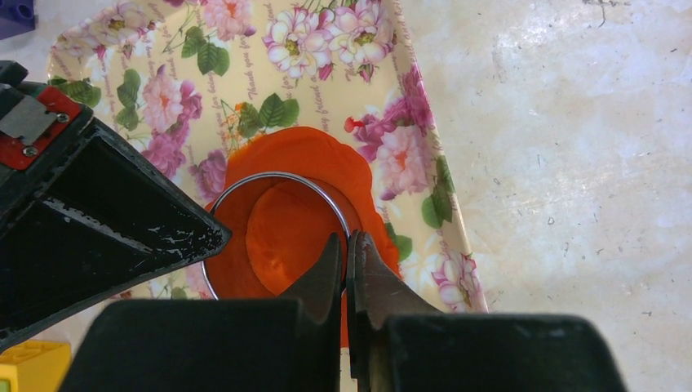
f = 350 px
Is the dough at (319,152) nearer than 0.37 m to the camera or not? yes
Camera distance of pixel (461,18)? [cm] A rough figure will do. about 16 cm
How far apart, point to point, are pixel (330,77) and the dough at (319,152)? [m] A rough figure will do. about 0.04 m
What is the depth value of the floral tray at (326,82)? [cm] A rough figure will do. about 18 cm
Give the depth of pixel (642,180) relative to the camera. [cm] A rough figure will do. about 14 cm
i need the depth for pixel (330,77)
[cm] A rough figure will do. about 18 cm
